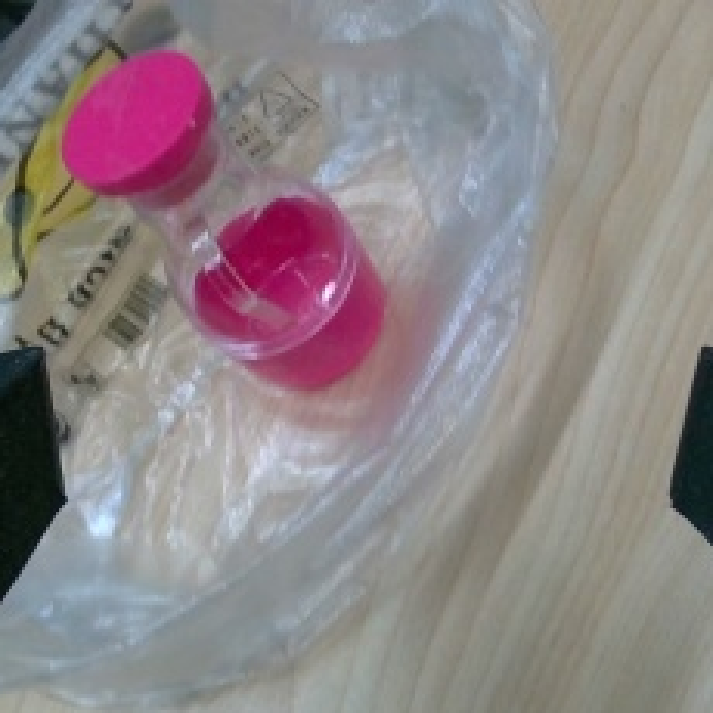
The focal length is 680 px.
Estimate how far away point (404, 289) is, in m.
0.255
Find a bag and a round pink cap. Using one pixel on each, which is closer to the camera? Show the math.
Bag: pixel (252, 488), depth: about 24.8 cm
Round pink cap: pixel (137, 122), depth: about 16.8 cm
Depths: 16.8 < 24.8
Closer to the camera: round pink cap
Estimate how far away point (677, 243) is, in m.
0.221
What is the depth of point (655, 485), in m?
0.198
